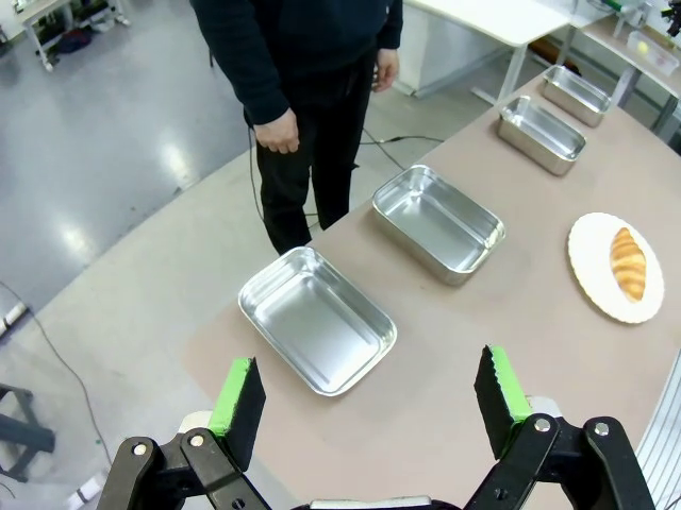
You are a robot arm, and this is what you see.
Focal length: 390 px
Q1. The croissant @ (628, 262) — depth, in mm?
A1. 531

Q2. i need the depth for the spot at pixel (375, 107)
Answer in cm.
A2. 210.9

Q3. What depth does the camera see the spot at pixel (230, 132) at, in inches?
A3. 79.5

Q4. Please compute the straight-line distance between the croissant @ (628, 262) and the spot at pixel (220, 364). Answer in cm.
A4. 66.5

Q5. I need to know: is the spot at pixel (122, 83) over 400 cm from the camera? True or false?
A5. False

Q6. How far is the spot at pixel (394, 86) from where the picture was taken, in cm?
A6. 220.9

